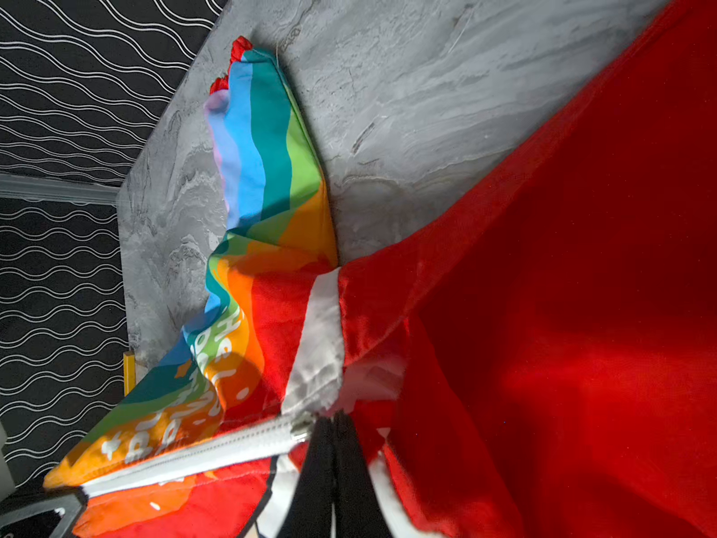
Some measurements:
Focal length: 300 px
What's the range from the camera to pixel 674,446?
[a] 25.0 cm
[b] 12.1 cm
[b] 12.1 cm
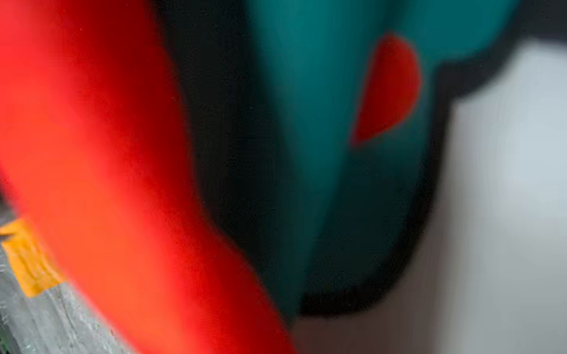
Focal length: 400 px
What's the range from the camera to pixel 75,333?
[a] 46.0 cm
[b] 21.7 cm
[b] 21.7 cm
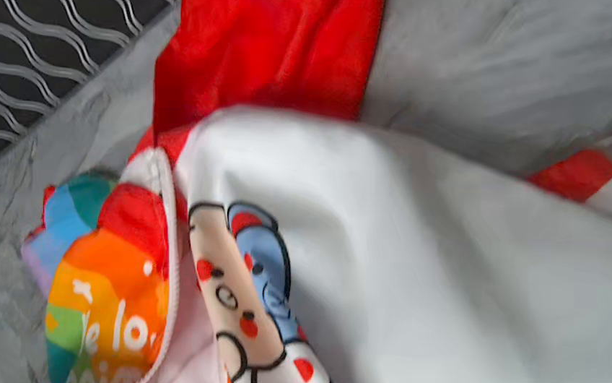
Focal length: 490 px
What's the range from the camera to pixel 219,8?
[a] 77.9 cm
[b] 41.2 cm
[b] 41.2 cm
